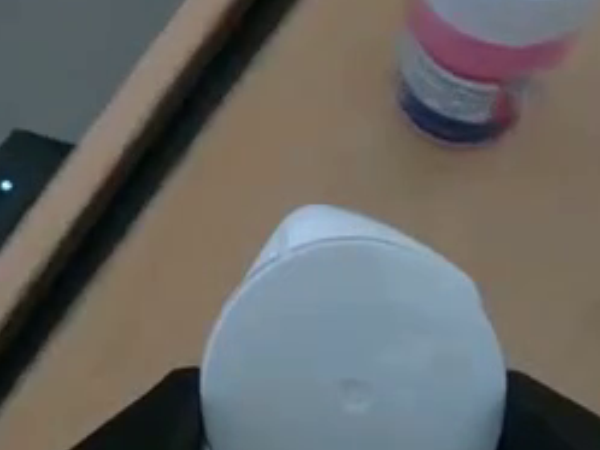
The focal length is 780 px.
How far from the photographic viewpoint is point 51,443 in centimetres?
19.3

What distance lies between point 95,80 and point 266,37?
40.74 inches

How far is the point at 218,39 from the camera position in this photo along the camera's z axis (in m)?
0.249

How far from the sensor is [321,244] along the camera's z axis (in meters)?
0.097

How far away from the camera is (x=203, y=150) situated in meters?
0.213

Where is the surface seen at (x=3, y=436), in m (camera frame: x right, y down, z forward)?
(-0.076, 0.054, 0.194)

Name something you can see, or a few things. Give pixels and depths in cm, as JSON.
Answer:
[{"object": "white cap", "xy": [350, 359], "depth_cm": 9.4}, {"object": "white-capped medicine bottle", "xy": [350, 412], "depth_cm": 9.3}]

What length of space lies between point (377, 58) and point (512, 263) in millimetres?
67

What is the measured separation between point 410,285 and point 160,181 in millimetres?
130

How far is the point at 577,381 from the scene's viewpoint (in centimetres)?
19.4

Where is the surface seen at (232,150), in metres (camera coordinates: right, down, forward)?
(-0.018, -0.020, 0.212)

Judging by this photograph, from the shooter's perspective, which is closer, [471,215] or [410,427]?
[410,427]

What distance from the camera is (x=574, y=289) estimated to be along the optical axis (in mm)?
200

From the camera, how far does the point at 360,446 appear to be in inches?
3.66

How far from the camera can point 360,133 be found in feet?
0.698

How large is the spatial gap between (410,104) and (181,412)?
0.134 m

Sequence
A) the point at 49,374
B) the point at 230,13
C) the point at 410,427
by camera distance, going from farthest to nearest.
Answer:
1. the point at 230,13
2. the point at 49,374
3. the point at 410,427

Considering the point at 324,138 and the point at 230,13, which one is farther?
the point at 230,13
